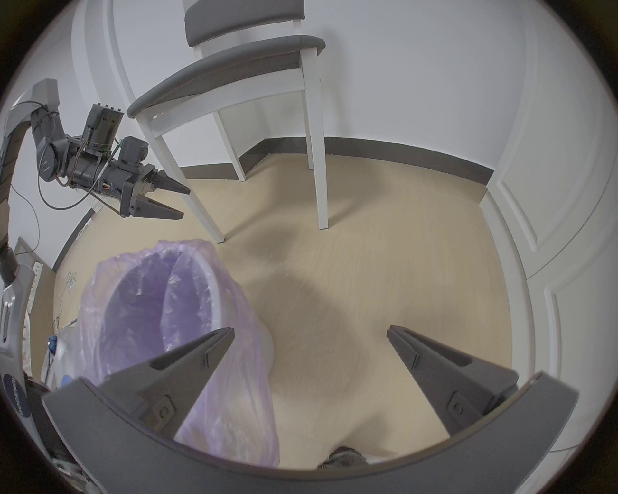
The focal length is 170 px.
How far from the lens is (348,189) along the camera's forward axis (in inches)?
23.13

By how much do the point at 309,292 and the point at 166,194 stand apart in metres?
1.084

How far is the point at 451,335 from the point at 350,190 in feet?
1.760

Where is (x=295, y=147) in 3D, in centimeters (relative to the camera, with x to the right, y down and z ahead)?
(-7.2, -52.9, 79.7)

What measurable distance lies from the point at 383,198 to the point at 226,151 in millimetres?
676

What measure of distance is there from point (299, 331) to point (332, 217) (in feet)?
1.110

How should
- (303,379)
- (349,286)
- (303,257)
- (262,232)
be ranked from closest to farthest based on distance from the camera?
(303,379), (349,286), (303,257), (262,232)

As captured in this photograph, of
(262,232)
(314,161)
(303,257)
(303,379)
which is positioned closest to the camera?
(303,379)

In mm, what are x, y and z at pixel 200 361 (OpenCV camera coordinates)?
(-48, 50, 56)

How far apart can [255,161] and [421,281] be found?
0.886 metres

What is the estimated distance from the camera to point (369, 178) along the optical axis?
0.623 m

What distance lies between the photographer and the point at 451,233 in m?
0.421

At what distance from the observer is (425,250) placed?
0.400 metres

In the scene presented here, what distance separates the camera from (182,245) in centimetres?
17.5

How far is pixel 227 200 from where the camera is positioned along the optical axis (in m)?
0.643

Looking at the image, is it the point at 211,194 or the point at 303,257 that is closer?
the point at 303,257

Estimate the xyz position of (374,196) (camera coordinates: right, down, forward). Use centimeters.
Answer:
(23.3, -18.2, 55.1)

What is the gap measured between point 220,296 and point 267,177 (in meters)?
0.688

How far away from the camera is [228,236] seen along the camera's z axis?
51.7 cm

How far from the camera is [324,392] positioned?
25.0cm

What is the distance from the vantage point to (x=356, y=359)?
279mm

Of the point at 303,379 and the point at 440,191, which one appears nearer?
the point at 303,379

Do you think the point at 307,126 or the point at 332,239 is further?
the point at 307,126
